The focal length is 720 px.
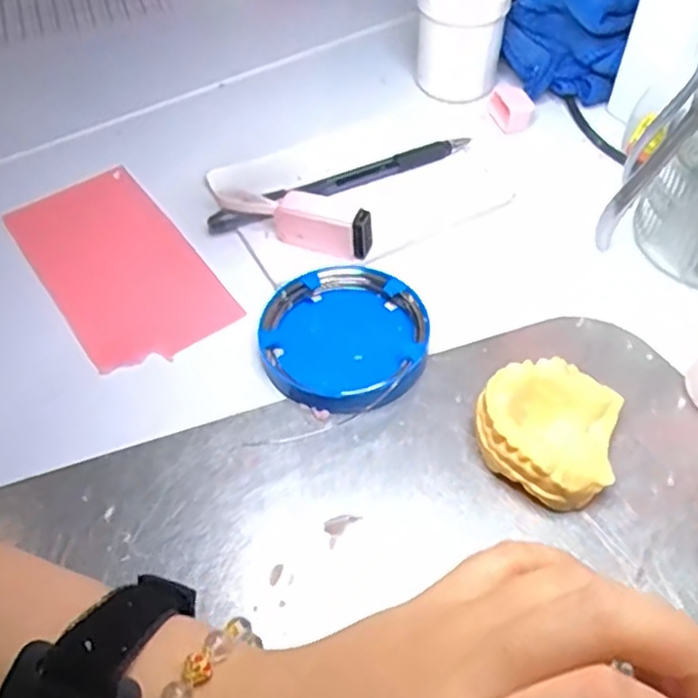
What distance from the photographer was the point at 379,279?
0.356 metres

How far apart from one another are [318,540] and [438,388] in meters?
0.089

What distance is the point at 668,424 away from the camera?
0.316 m

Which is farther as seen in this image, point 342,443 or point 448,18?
point 448,18

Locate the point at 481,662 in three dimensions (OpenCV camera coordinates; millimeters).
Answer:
(30, 72, 167)

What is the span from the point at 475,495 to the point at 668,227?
0.175 m

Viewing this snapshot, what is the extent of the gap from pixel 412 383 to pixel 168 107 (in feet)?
0.924

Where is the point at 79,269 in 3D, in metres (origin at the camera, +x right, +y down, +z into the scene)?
(-0.177, -0.052, 0.469)

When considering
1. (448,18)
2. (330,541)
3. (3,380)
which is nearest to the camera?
(330,541)

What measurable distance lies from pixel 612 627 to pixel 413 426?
0.537 ft

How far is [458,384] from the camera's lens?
0.330 m

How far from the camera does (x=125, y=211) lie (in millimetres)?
457

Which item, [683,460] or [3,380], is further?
[3,380]

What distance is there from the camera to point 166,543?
0.942ft

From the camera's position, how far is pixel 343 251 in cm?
37.2

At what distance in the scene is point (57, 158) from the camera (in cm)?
46.0

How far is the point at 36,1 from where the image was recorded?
579mm

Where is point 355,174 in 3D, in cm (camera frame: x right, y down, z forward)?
(0.4, -10.1, 41.3)

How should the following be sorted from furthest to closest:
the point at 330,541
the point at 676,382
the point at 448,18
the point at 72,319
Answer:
the point at 72,319, the point at 448,18, the point at 676,382, the point at 330,541

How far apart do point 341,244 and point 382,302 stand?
0.123ft

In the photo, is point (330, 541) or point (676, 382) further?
point (676, 382)

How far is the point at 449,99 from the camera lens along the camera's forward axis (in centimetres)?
47.3

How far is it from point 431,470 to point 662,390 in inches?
4.48
